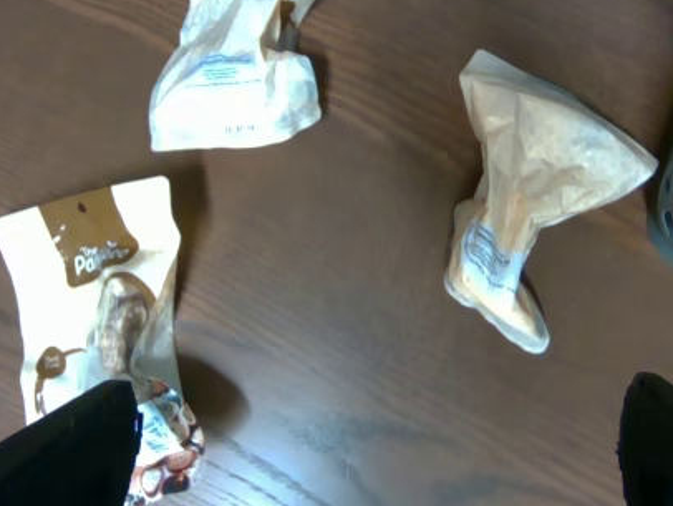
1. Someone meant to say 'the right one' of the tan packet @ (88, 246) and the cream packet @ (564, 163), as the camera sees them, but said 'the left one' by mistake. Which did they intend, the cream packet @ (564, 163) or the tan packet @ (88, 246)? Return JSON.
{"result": "the cream packet"}
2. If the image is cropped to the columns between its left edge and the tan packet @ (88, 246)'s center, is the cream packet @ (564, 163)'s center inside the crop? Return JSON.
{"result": "no"}
